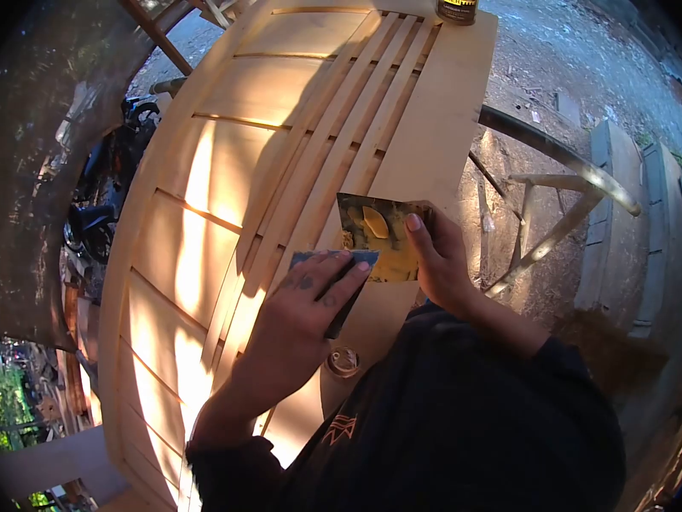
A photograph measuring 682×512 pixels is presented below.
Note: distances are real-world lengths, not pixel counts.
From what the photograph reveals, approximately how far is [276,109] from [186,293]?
0.433 metres

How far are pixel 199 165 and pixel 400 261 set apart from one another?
492mm

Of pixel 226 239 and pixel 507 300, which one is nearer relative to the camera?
pixel 226 239

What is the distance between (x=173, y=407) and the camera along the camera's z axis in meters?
0.473

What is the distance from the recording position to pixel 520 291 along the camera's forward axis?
1144 mm

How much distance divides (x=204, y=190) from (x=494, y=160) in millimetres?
1444

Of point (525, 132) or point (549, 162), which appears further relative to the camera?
point (549, 162)

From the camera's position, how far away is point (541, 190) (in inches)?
47.69

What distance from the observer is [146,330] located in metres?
0.505

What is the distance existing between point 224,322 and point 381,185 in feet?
1.235

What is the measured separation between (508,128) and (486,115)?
5.5 centimetres

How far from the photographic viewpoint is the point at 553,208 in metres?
1.178

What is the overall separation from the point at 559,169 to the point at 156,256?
2.038 meters

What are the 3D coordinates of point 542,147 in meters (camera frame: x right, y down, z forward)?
(0.439, -0.244, 0.413)

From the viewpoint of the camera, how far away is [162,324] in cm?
49.5

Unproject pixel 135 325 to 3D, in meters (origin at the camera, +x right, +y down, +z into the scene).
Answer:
(-0.538, 0.174, 0.515)

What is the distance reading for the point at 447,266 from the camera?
23.1cm

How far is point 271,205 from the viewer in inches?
17.90

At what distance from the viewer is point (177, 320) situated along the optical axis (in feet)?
1.597

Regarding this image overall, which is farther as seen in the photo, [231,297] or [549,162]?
[549,162]

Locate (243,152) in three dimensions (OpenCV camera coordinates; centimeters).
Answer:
(-19.8, -21.3, 48.4)

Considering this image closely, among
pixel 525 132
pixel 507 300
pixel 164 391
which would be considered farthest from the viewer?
pixel 507 300

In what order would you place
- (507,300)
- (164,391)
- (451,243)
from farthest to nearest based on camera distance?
1. (507,300)
2. (164,391)
3. (451,243)
